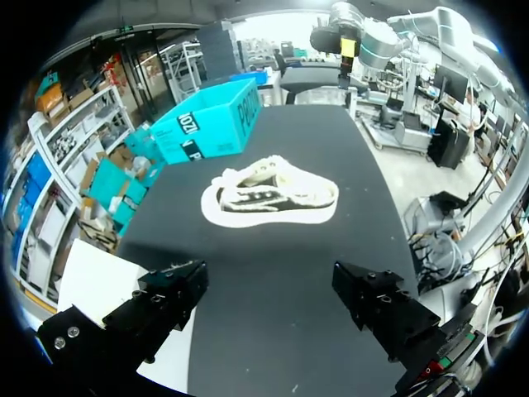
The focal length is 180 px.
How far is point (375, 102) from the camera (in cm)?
227.9
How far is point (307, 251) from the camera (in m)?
0.28
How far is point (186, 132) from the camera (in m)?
0.43
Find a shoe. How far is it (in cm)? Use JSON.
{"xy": [271, 192], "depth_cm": 25.0}
